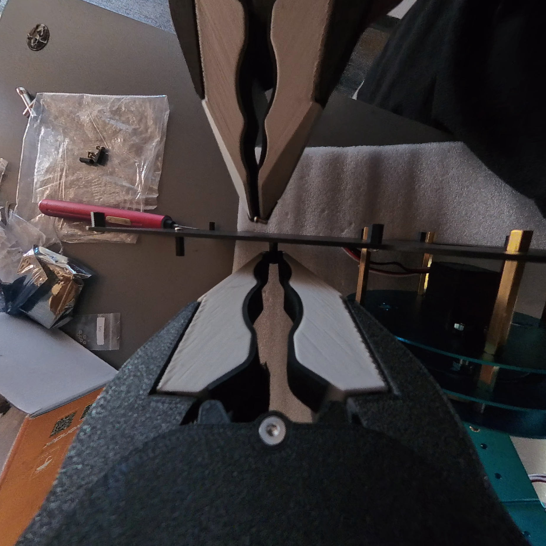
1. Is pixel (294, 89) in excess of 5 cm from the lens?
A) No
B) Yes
B
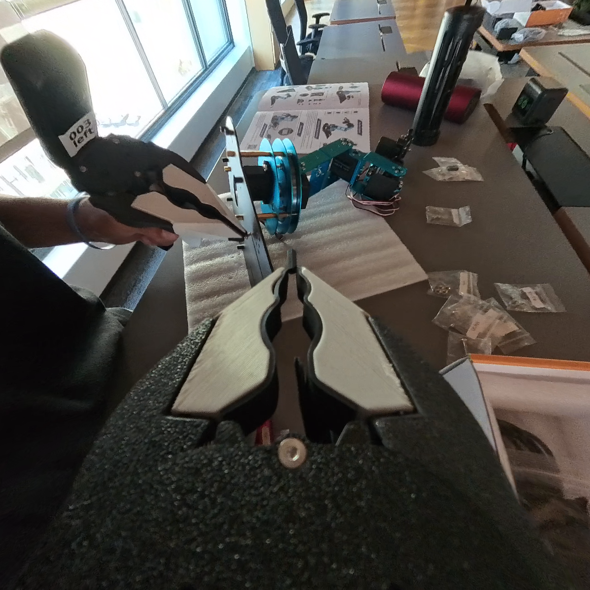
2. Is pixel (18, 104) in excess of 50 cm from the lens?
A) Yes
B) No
A
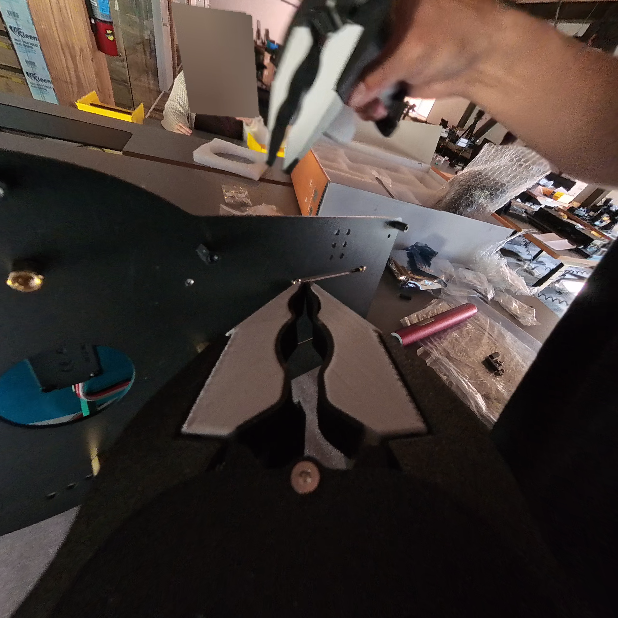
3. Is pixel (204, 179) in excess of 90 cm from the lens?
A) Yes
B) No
B
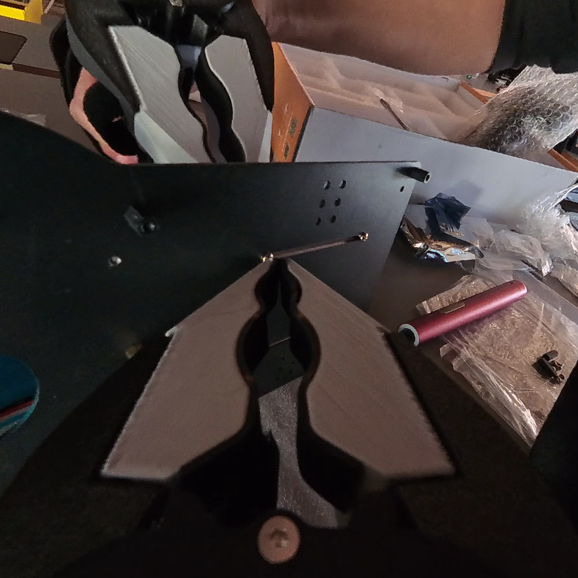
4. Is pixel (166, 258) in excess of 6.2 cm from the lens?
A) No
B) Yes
B
